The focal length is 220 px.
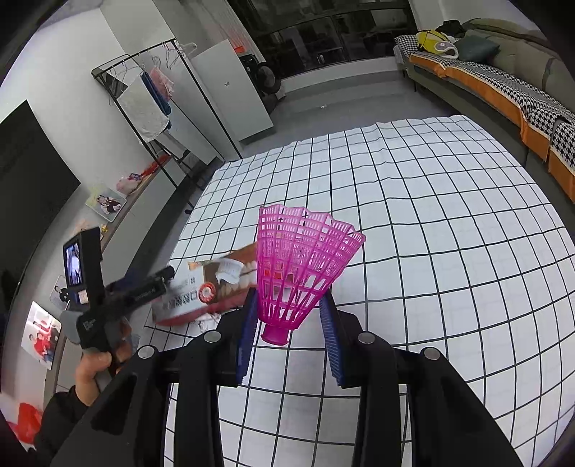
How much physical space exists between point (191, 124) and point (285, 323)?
1.96 metres

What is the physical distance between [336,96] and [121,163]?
7.456ft

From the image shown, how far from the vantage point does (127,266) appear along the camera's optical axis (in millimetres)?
991

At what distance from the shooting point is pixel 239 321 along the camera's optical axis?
86 millimetres

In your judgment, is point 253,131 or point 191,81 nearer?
point 191,81

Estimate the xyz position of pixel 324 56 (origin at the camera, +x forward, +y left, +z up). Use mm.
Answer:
(2212, -492, 2626)

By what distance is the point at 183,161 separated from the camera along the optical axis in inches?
57.67

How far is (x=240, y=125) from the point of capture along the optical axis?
1.68 metres

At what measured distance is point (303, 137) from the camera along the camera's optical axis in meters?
1.56

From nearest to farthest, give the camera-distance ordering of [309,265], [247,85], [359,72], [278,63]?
[309,265] < [247,85] < [359,72] < [278,63]

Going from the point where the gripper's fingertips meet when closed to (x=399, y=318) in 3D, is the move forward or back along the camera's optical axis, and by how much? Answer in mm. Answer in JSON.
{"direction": "forward", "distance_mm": 54}

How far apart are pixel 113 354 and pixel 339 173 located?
1.377 feet

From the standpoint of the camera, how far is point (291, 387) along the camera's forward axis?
18.1 centimetres

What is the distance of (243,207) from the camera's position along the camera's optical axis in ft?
1.31

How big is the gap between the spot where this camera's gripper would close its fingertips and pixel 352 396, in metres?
0.11

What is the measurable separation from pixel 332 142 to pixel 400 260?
1.058 feet

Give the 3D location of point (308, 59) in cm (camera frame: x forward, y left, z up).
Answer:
(227.8, -27.4, 261.2)

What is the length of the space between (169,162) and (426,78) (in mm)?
2044

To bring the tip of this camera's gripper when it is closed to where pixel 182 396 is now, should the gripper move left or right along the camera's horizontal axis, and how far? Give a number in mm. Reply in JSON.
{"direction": "left", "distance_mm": 32}

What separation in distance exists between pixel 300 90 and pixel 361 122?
1689mm

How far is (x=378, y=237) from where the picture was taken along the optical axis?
24.7cm

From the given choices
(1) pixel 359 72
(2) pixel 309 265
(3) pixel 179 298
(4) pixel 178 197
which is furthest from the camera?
(1) pixel 359 72

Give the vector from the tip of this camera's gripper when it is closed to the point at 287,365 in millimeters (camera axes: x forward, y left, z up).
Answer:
(68, 2, -83)

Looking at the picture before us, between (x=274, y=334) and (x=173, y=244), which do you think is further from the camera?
(x=173, y=244)

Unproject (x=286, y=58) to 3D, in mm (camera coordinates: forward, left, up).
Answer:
(2298, 34, 2651)

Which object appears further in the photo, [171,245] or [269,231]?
[171,245]

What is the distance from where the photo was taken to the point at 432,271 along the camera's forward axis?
7.69 inches
